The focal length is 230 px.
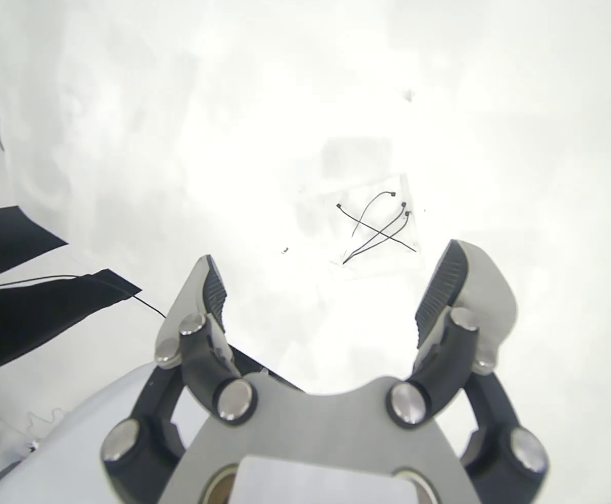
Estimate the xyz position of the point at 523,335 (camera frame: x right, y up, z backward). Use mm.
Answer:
(235, -89, -230)

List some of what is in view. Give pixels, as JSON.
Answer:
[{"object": "faint clear sheet", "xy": [325, 227]}]

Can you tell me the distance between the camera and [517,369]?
0.805 ft

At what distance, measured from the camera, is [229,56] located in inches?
8.96

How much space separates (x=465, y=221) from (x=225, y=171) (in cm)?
26.9

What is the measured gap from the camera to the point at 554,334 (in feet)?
0.719

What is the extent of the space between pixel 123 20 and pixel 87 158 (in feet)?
0.593

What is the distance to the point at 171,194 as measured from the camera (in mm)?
312

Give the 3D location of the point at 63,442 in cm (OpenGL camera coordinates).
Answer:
(-28.6, -22.6, -30.4)

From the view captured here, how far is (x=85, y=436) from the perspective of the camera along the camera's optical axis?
0.314m

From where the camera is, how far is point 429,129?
193 mm

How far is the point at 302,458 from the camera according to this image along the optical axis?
51 mm

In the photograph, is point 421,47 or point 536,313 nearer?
point 421,47

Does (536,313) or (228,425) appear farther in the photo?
(536,313)

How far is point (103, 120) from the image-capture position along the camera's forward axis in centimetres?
30.4

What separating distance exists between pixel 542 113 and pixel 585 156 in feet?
0.164

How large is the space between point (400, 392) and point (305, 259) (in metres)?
0.230

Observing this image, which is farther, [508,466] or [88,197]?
[88,197]
